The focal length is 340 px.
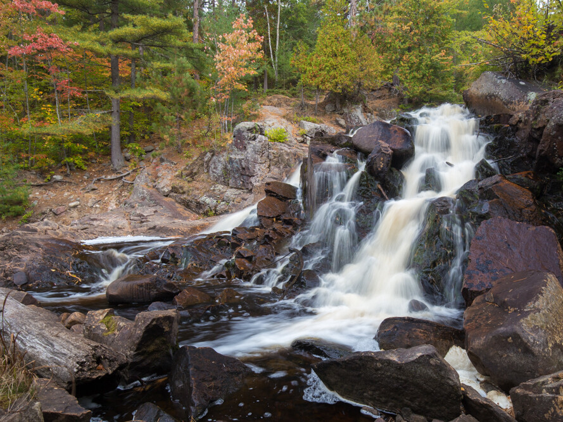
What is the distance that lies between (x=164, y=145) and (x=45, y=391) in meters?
14.0

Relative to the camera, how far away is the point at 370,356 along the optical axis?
3.45 m

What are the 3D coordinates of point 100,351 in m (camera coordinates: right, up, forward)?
(-1.87, -1.45, 3.52)

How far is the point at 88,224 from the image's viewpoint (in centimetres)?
1185

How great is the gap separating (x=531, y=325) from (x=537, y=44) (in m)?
8.95

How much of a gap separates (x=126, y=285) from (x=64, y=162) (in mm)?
12296

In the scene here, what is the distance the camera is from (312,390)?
3773 millimetres

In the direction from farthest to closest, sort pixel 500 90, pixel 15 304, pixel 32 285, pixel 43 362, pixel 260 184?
pixel 260 184, pixel 500 90, pixel 32 285, pixel 15 304, pixel 43 362

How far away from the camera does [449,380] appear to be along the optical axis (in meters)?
3.14

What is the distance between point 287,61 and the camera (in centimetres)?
2181

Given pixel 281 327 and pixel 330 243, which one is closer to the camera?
pixel 281 327

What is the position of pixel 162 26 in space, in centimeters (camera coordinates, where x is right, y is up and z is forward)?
(-481, 745, 1378)

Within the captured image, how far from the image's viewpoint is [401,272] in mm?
6730

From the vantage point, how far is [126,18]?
46.9ft

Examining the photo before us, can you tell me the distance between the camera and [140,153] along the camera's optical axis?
16.5 m

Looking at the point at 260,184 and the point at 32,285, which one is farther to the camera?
the point at 260,184

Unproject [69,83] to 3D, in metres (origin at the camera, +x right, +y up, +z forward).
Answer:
(-9.62, 5.81, 15.46)

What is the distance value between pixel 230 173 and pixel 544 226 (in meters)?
11.3

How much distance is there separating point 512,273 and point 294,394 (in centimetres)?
342

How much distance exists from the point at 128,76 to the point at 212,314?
1727 centimetres

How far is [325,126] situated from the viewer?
17.2m

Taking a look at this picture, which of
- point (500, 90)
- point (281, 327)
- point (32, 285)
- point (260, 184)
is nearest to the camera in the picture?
point (281, 327)
